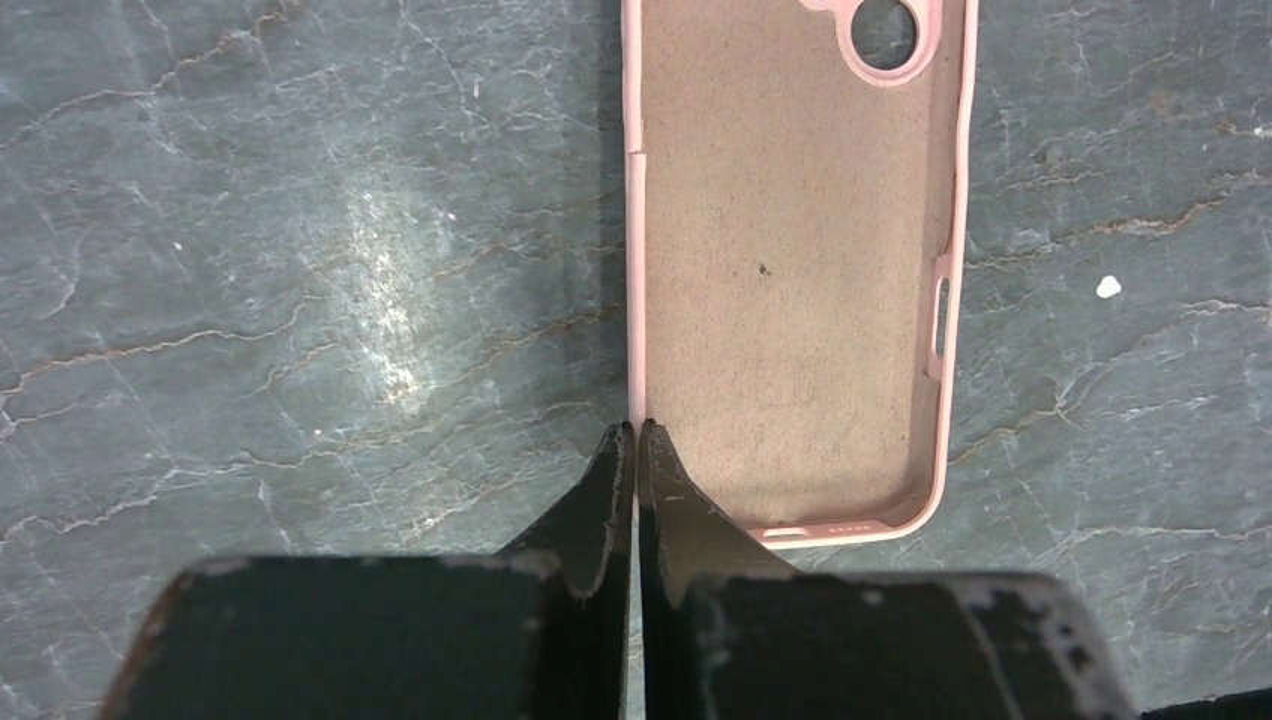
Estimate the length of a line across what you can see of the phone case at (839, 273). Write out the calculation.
True span ≈ 8.5 cm
Opposite edges: (629, 273), (960, 273)
Span in pixels = 960 − 629 = 331 px
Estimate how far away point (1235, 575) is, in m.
0.210
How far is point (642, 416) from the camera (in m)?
0.157
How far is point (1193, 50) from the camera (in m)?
0.162
